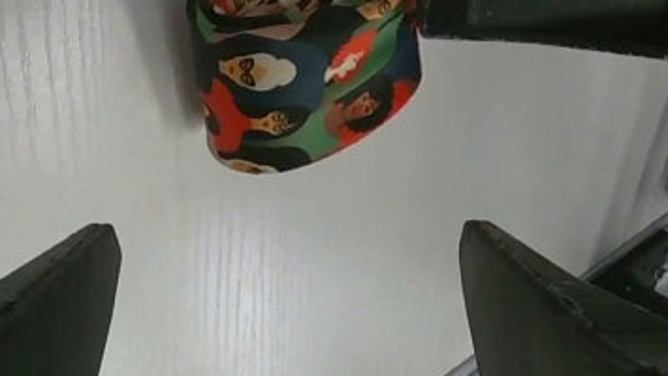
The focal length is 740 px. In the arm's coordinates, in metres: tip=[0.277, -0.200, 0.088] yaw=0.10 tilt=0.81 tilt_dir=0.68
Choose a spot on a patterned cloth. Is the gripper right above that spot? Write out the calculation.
Patterned cloth: pixel (302, 21)
Spot straight below the gripper: (98, 115)
Offset right in the picture ≈ 0.047 m
Offset up in the picture ≈ 0.023 m
Picture right, in the arm's axes = (cos(yaw), sin(yaw)) = (cos(0.10), sin(0.10)) = (0.995, 0.100)
Picture up, in the arm's axes = (-sin(yaw), cos(yaw)) = (-0.100, 0.995)
Move = offset right × picture right + offset up × picture up = 0.047 × (0.995, 0.100) + 0.023 × (-0.100, 0.995) = (0.044, 0.028) m
New position = tip + move = (0.277, -0.200) + (0.044, 0.028) = (0.321, -0.172) m
Length of the move = √(0.044² + 0.028²) = 0.052 m
Lined up (within 0.02 m)? 0.052 ≥ 0.02, so no
